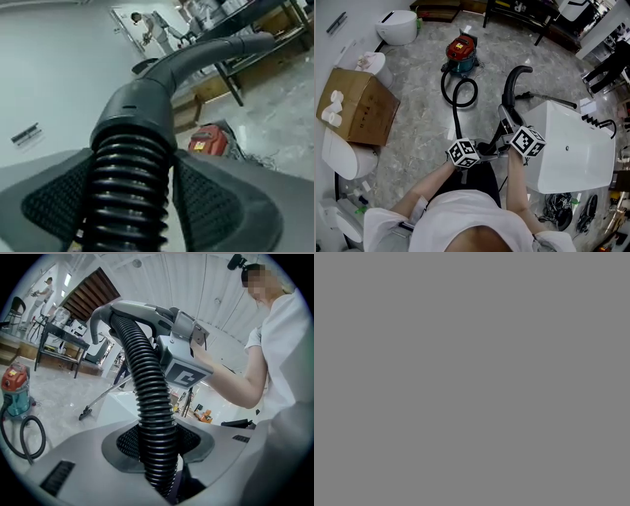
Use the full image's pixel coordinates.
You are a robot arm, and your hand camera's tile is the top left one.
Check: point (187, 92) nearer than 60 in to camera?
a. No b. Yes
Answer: a.
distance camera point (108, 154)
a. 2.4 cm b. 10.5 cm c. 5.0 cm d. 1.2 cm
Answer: b.
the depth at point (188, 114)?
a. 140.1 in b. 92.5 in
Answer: b.
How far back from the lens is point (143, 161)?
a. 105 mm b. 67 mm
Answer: a.
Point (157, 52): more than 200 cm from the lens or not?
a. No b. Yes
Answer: b.
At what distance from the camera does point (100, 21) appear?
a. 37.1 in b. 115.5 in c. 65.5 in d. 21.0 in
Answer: b.
